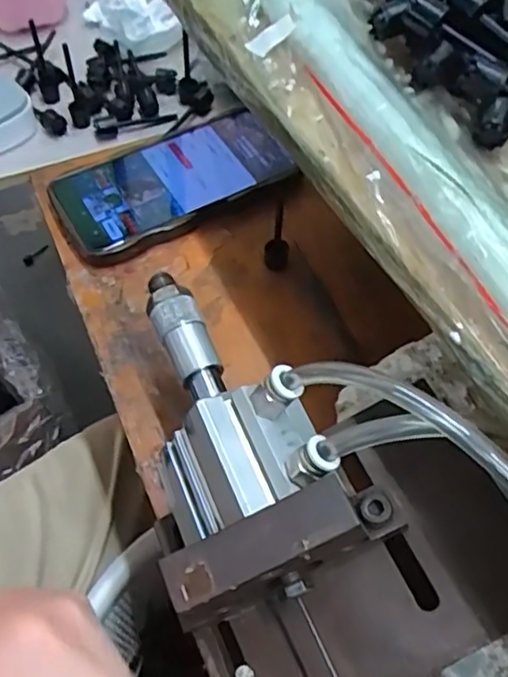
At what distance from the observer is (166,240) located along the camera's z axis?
40.5cm

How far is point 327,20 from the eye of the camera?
0.285 metres

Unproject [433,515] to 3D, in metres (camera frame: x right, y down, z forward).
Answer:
(0.078, 0.077, 0.270)

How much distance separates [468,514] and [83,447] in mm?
347

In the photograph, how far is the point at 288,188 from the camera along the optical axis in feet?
1.373

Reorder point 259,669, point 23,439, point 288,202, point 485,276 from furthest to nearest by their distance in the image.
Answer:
point 23,439 > point 288,202 > point 259,669 > point 485,276

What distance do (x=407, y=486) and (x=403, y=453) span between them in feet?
0.049

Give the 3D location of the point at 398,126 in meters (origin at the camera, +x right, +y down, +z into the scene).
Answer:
(0.058, -0.085, 0.254)

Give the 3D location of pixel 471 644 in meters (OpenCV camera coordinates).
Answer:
(0.086, 0.121, 0.245)

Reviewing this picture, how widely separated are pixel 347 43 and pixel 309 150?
0.180ft

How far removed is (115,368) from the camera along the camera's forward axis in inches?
14.24

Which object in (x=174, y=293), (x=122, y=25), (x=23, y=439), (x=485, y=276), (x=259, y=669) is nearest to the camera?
(x=485, y=276)

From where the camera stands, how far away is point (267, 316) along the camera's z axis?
15.62 inches

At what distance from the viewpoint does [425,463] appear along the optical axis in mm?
272

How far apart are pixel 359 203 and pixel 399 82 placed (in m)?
0.066

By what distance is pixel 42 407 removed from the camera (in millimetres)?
627

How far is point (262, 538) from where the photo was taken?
0.213m

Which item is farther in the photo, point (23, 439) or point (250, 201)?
point (23, 439)

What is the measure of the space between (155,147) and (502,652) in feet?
1.176

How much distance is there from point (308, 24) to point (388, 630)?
26.8cm

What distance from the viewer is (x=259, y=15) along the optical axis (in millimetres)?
302

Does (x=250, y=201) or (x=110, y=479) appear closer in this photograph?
(x=250, y=201)
